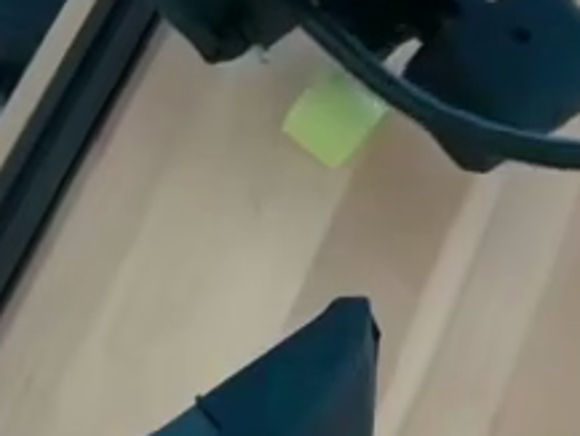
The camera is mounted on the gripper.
1. I'm trying to figure out if pixel x=164, y=1 or pixel x=356, y=102 is closer to the camera. Which?
pixel x=164, y=1
2. Camera-to-pixel x=399, y=381 range? Roughly is fine.
approximately 350 millimetres
3. Pixel x=455, y=287 from pixel x=356, y=102, distance? Roughly is fine.
approximately 88 millimetres
4. Estimate the distance that separates pixel x=562, y=274 and pixel x=164, y=1. Roughly is fine.
approximately 201 millimetres
5. Less than 700 millimetres from the camera: is that where pixel x=455, y=287 is?
yes
6. Give the 3D distance separating pixel x=102, y=362 and pixel x=129, y=234. Roughly is fine.
approximately 51 millimetres
